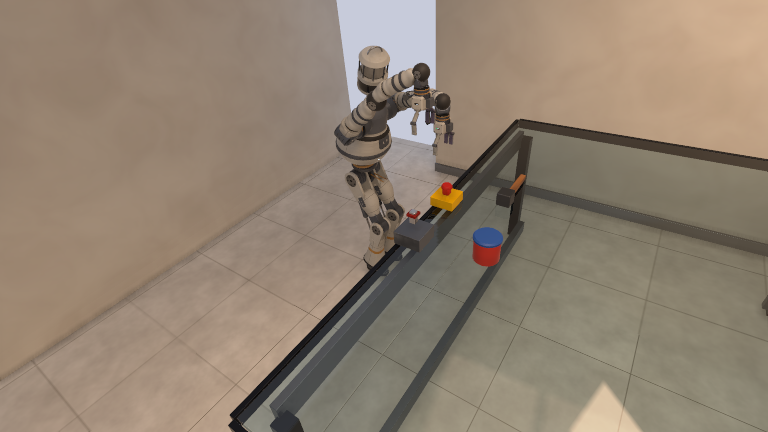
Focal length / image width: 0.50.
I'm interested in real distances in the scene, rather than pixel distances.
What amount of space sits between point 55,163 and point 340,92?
2.333 metres

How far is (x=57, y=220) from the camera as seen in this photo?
86.39 inches

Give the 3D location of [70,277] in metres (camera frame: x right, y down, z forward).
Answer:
(-1.841, 0.361, 2.329)

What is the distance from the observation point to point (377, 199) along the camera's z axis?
7.625 feet

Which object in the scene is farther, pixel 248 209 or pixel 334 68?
pixel 334 68

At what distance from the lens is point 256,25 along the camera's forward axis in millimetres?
2860

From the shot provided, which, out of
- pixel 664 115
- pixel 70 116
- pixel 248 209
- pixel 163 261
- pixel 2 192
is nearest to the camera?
pixel 2 192

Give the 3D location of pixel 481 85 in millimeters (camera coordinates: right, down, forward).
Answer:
(736, -986, 2996)

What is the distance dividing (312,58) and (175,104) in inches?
50.33

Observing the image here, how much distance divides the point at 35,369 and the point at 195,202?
4.256ft

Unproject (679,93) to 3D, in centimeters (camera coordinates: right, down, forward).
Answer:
(173.4, -71.9, 232.8)

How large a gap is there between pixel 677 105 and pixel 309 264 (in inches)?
98.82

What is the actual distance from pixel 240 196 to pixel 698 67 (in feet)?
10.285

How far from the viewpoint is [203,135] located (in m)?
2.765

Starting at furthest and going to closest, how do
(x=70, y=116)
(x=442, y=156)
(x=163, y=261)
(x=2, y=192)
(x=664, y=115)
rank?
1. (x=442, y=156)
2. (x=163, y=261)
3. (x=664, y=115)
4. (x=70, y=116)
5. (x=2, y=192)

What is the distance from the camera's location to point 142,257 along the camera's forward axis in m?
2.654

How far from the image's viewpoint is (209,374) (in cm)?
212.1

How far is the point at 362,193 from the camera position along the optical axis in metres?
2.277

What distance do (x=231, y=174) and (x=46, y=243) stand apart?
1.199m

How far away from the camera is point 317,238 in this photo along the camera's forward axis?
299.3cm

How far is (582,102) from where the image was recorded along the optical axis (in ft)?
8.709

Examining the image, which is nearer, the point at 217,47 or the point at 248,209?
the point at 217,47

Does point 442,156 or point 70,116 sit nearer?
point 70,116
